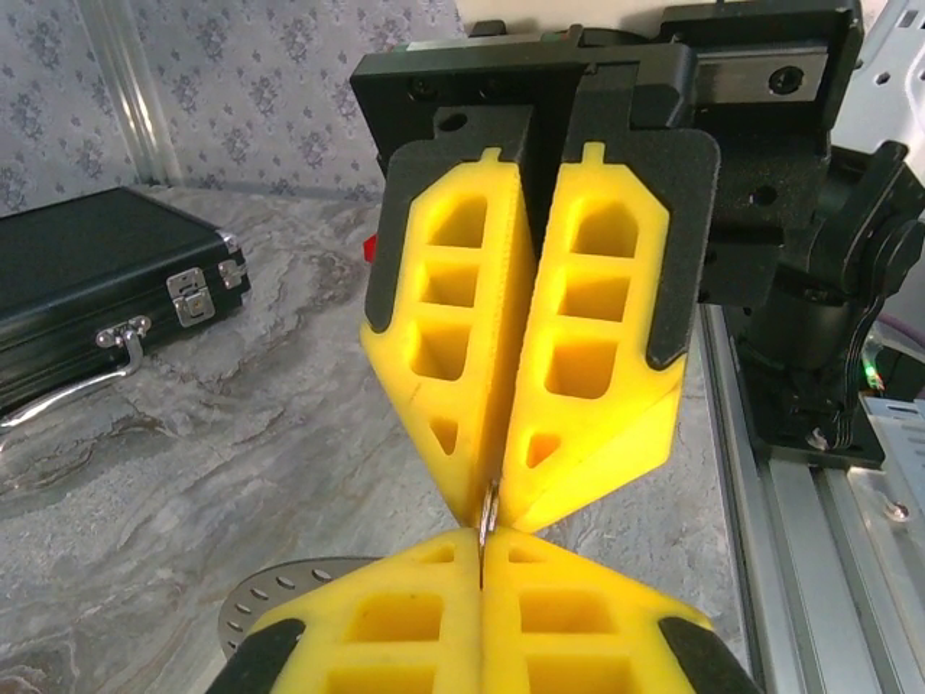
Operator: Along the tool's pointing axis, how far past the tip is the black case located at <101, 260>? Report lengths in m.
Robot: The axial distance from the jaws to the black case located at <101, 260> is 0.316 meters.
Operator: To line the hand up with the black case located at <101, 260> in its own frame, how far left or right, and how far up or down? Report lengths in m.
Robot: The sideways and vertical offset from the gripper's axis to the black case located at <101, 260> is 0.267 meters to the left and 0.045 meters down.
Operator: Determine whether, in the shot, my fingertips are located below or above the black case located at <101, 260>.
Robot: In the shot, the fingertips are below the black case located at <101, 260>.
